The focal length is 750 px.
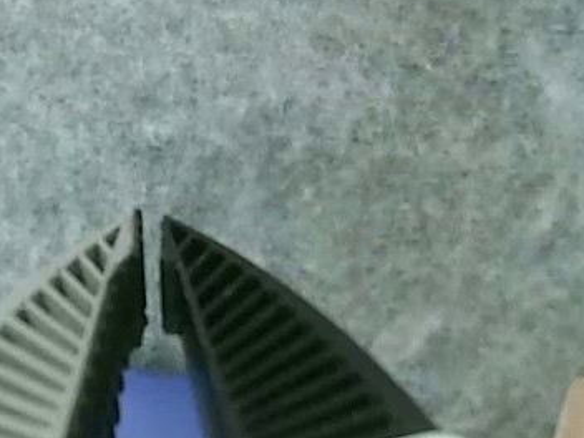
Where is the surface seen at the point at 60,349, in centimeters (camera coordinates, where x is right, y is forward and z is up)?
(-2.9, 9.5, -1.6)

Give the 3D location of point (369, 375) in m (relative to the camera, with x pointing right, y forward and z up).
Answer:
(0.009, 0.093, -0.019)

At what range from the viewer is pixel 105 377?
0.10 metres

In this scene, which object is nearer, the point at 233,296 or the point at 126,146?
the point at 233,296

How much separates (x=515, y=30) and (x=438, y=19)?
1.6cm

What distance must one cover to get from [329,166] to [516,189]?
4.0cm

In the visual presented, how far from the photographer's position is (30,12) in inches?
5.43

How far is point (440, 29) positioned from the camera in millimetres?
155

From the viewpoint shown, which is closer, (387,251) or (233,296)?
(233,296)

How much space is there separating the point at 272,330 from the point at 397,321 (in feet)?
0.20

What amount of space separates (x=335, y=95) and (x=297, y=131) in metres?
0.01

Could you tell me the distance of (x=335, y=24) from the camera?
15.1cm

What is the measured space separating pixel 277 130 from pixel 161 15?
3.2cm

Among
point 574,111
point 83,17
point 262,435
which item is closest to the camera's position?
point 262,435

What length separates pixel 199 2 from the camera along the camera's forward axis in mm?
145

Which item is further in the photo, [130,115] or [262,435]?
[130,115]

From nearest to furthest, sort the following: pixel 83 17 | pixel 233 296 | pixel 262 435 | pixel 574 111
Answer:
pixel 262 435
pixel 233 296
pixel 83 17
pixel 574 111

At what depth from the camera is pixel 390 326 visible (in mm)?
157

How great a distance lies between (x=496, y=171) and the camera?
0.16 meters

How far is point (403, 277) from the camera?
0.516ft

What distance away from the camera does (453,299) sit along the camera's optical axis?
159 mm

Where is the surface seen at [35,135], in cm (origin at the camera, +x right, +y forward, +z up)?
(-4.9, 13.9, 1.6)

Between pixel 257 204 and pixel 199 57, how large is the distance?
0.104 feet
